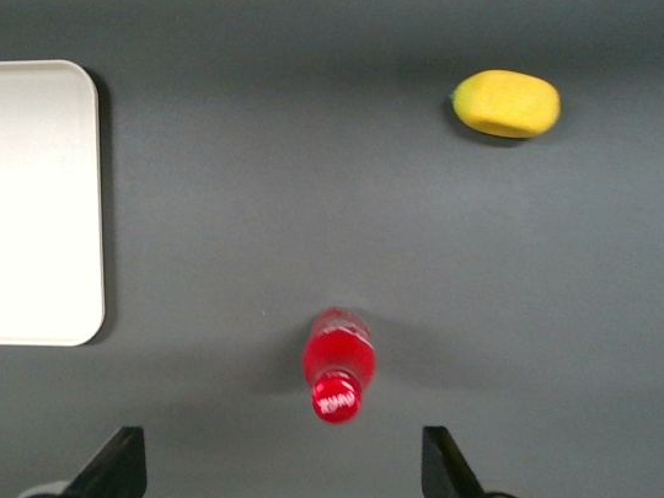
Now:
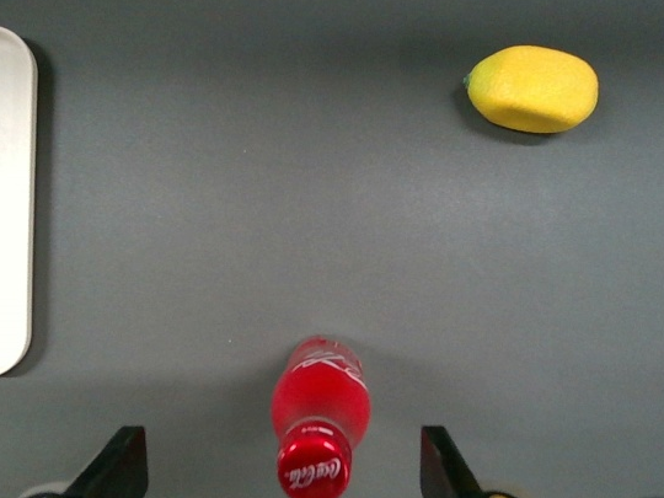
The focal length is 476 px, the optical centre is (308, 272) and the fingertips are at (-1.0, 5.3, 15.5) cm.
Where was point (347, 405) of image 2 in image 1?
[358, 359]
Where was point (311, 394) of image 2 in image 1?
[332, 350]
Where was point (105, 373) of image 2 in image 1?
[164, 340]
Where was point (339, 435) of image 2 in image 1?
[353, 379]
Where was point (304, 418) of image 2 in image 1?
[328, 367]
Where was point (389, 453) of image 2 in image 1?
[392, 398]
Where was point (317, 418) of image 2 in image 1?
[337, 367]
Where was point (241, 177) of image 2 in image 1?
[268, 179]
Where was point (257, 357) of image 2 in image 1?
[286, 325]
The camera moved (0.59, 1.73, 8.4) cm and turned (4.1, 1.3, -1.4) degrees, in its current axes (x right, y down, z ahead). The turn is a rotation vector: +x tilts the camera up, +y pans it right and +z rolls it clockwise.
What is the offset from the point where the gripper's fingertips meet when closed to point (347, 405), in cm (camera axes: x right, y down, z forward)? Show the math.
In image 1: (358, 359)
Lens distortion: small
Corrected for the turn = (358, 359) rotated by (-4.1, -1.3, 1.4) degrees = (345, 396)
Shift in y = 396 - 405 = -9 px, too small to triangulate
Estimated depth ≈ 21.6 cm
Right of the camera = (x - centre x) * depth / focal length = (347 - 308) * 21.6 / 476 = 1.8 cm
Down from the camera = (y - centre y) * depth / focal length = (405 - 272) * 21.6 / 476 = 6.0 cm
Offset = (right, down, depth) - fingertips = (1.8, 6.0, 21.6) - (-1.0, 5.3, 15.5) = (2.8, 0.7, 6.1) cm
If I closed now, would that point be between the fingertips? no
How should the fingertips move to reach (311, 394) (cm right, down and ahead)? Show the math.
In image 1: (332, 350)
Lens distortion: small
Corrected for the turn = (332, 350) rotated by (-4.1, -1.3, 1.4) degrees = (319, 386)
Shift in x = 319 - 311 = 8 px, too small to triangulate
Estimated depth ≈ 21.5 cm
Right of the camera = (x - centre x) * depth / focal length = (311 - 308) * 21.5 / 476 = 0.1 cm
Down from the camera = (y - centre y) * depth / focal length = (394 - 272) * 21.5 / 476 = 5.5 cm
Offset = (right, down, depth) - fingertips = (0.1, 5.5, 21.5) - (-1.0, 5.3, 15.5) = (1.1, 0.2, 6.0) cm
If I closed now, would that point be between the fingertips? no
